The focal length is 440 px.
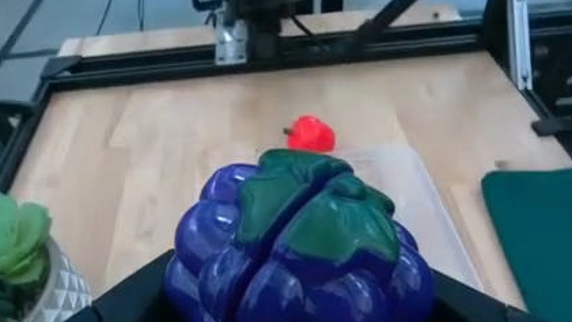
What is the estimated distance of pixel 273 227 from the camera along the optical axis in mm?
75

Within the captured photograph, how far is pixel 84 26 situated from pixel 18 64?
1.592 feet

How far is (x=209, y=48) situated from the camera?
76.3 centimetres

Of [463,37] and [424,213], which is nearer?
[424,213]

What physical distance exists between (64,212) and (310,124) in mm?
326

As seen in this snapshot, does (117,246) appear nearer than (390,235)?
No

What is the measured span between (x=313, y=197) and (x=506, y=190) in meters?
0.50

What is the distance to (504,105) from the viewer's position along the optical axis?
2.140 ft

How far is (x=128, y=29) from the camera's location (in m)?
2.66

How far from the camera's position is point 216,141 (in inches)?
24.05

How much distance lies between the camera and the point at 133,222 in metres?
0.51

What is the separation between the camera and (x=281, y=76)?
28.42 inches

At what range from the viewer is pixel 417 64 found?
734 mm

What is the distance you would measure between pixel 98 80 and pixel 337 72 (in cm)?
39.2

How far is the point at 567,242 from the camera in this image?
0.47 m

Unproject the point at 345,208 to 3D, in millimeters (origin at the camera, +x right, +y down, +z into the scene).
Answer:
(10, 8, 77)

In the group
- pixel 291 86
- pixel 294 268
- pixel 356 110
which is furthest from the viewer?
pixel 291 86

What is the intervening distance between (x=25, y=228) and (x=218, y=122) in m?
0.36

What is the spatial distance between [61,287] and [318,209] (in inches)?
12.37

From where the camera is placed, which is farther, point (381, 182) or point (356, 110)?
point (356, 110)

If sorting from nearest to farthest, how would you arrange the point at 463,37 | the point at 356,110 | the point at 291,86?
the point at 356,110, the point at 291,86, the point at 463,37

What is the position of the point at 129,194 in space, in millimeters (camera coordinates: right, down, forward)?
(-199, 43, 543)

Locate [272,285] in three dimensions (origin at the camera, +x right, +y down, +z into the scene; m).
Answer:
(-0.002, 0.020, 0.069)
